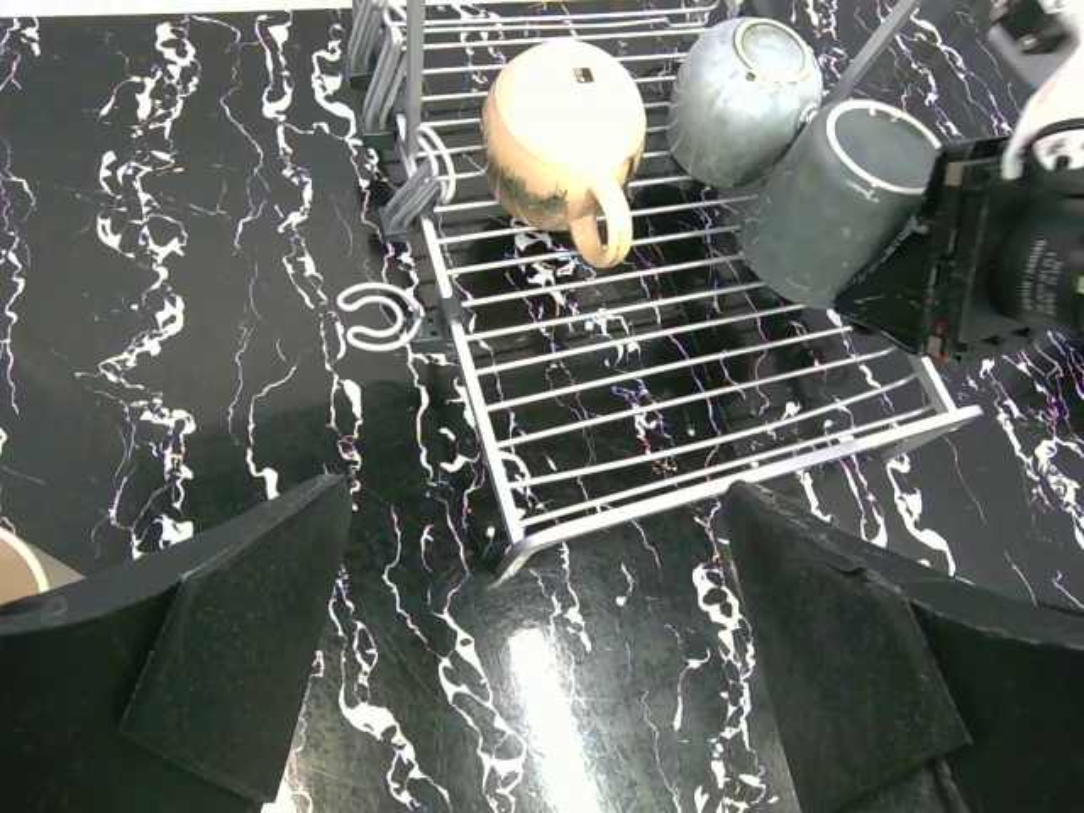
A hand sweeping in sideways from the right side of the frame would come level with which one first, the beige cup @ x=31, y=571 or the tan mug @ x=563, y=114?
the tan mug
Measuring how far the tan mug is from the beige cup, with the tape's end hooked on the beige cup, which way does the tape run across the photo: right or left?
right
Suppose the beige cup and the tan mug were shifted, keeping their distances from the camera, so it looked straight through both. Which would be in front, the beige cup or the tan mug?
the beige cup
